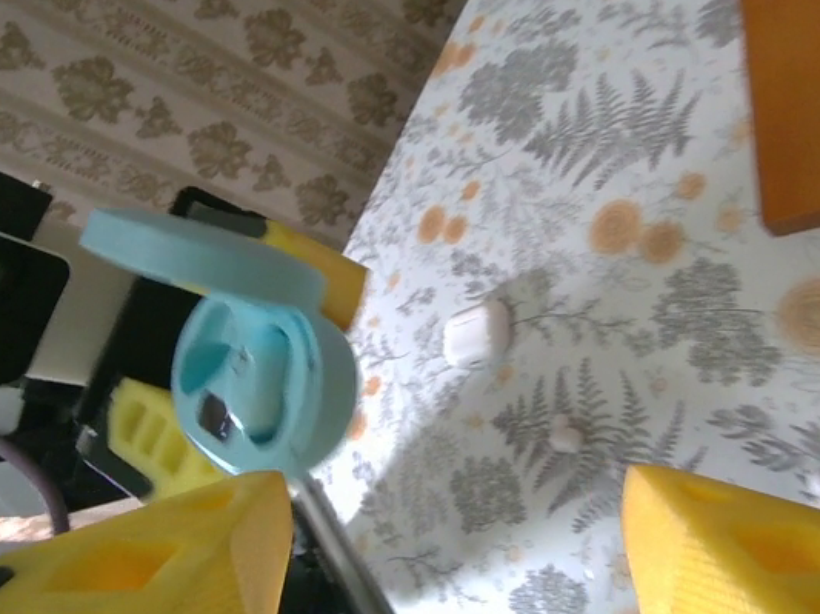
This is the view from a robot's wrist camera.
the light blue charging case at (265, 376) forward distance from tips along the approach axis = 3.5 centimeters.
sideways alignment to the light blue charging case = 3.9 centimeters left.
